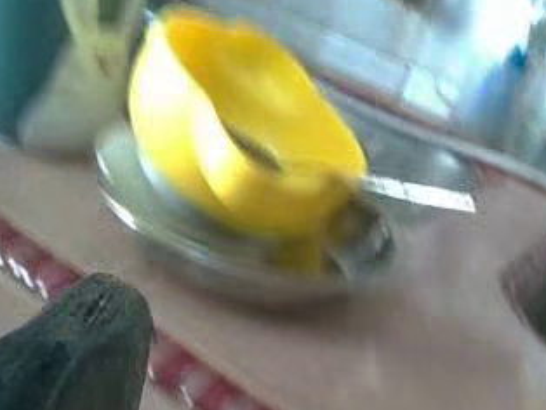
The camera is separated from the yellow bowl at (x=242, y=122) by 359 mm.
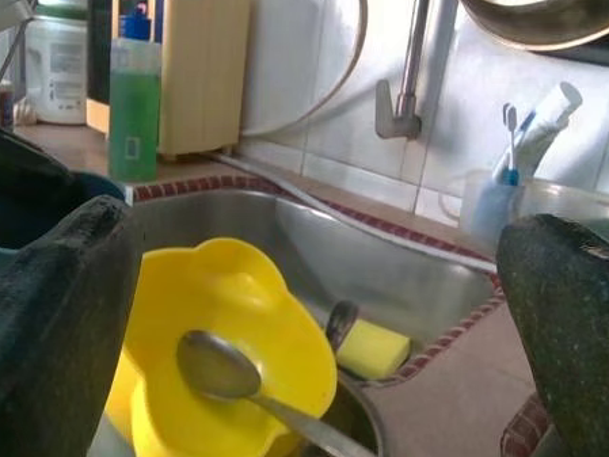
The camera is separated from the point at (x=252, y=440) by 229 mm.
